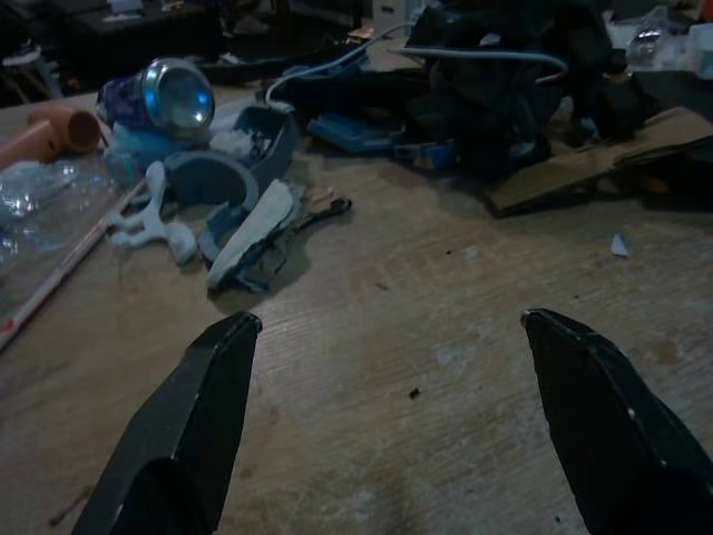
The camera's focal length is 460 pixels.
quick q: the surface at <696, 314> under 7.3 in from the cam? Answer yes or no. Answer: No
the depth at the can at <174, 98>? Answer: Somewhere near 15 in.
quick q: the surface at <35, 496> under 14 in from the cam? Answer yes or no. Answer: Yes
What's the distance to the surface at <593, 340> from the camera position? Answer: 3 in or so.
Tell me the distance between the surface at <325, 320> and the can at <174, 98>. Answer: Roughly 10 in.
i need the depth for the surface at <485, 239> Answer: 13 in, roughly.
